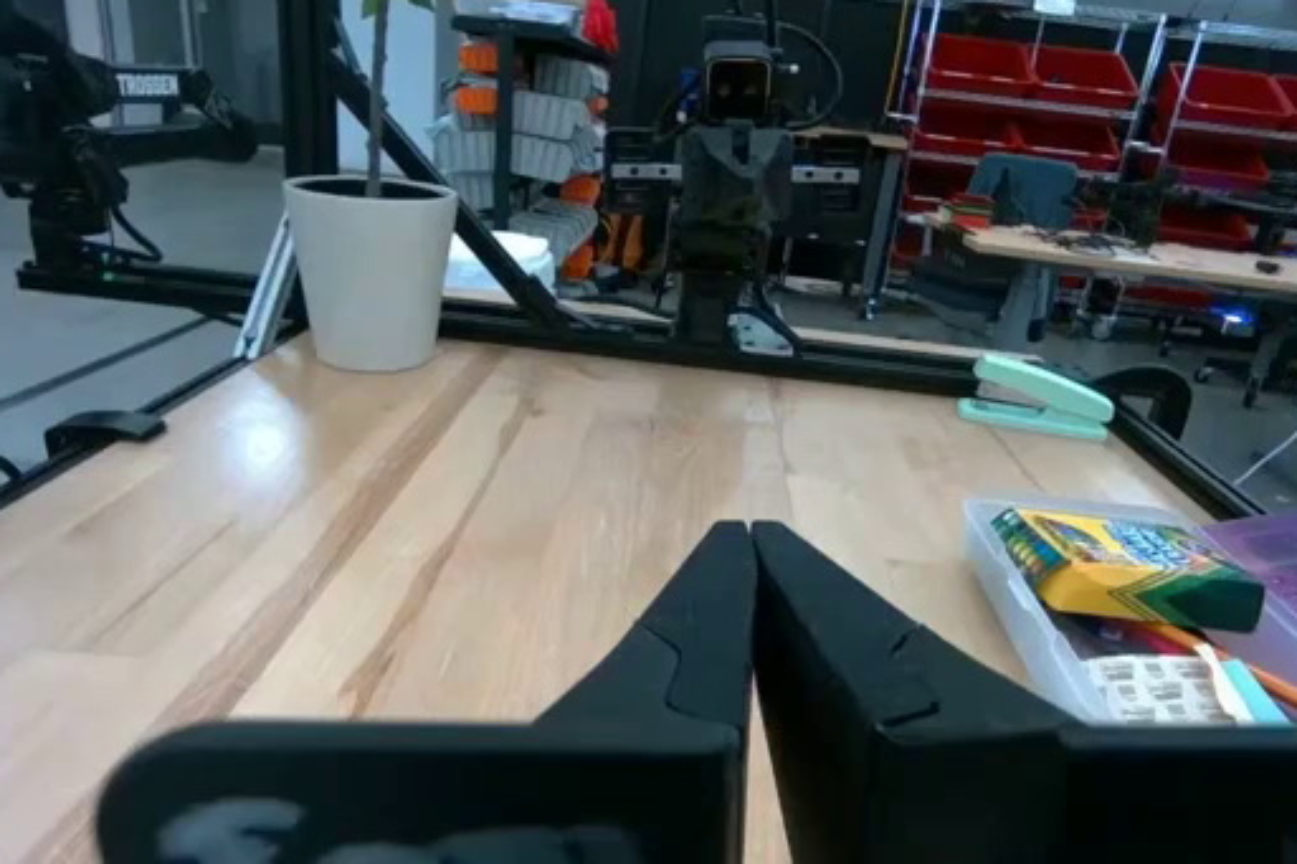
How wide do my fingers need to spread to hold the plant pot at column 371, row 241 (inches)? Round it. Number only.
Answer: 4
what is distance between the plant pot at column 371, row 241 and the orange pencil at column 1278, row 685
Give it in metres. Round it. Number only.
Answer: 0.60
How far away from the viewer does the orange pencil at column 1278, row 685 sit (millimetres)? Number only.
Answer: 350
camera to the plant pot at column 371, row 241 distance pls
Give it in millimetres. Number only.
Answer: 602
